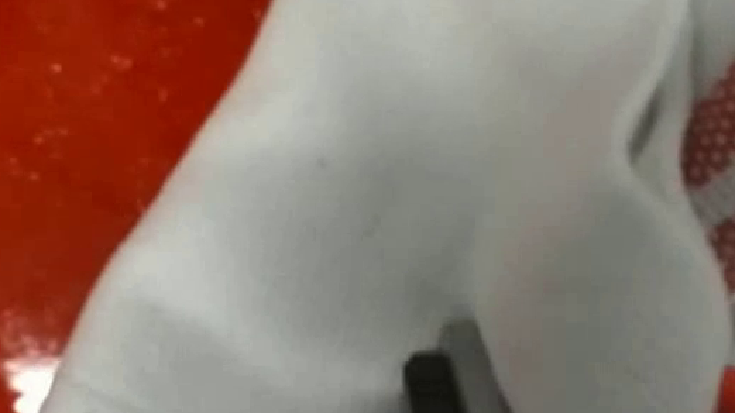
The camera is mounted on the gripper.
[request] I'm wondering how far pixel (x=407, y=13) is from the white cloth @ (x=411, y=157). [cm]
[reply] 2.0 cm
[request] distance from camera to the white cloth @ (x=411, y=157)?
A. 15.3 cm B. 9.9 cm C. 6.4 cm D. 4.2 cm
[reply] A.
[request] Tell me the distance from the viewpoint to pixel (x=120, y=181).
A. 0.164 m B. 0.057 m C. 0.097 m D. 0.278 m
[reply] A.
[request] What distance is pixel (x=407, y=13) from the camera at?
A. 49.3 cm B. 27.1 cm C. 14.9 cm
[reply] C.
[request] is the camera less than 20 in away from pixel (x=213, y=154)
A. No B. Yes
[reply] B.
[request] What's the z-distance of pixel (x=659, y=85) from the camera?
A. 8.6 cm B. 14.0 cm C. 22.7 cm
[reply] B.
